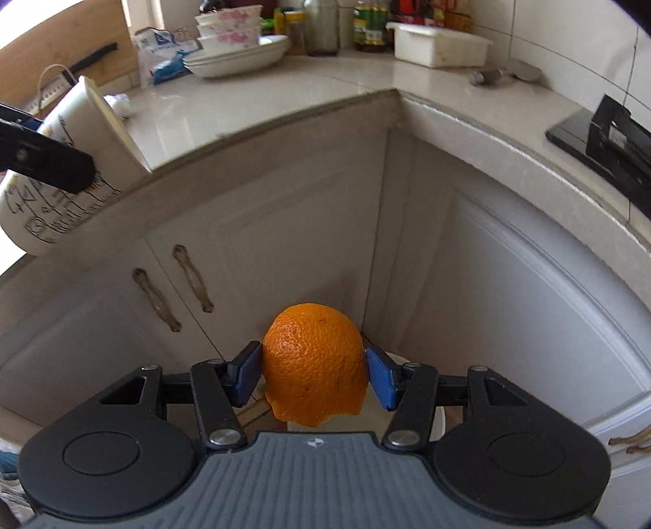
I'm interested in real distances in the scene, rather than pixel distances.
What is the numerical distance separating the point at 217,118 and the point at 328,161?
0.18 m

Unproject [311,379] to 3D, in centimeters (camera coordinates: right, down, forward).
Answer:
(-0.1, 4.0, 11.7)

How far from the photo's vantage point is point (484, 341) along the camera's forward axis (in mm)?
465

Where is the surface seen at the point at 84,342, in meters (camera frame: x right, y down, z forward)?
(-0.310, 0.085, 0.315)

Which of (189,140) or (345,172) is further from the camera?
(345,172)

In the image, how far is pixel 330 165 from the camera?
40.7cm

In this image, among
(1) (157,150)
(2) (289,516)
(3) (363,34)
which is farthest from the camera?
(3) (363,34)

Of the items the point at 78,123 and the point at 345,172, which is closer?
the point at 78,123

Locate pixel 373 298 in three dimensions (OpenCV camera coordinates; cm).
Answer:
(14.7, 4.8, 74.8)

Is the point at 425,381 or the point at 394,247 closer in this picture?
the point at 425,381

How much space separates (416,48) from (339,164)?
269 mm

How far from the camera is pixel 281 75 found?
36.3 centimetres

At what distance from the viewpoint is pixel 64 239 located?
0.18 meters

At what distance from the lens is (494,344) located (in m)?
0.45

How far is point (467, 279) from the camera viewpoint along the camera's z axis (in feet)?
1.45

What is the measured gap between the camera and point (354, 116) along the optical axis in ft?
0.97

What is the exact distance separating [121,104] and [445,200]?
470 mm

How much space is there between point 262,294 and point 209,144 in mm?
310

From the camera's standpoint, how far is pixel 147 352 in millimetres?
409

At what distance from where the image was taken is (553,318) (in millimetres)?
315

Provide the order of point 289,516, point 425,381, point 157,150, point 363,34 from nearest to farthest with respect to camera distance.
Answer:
point 289,516 < point 425,381 < point 157,150 < point 363,34

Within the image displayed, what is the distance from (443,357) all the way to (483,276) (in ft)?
0.86

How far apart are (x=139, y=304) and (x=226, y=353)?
233 mm
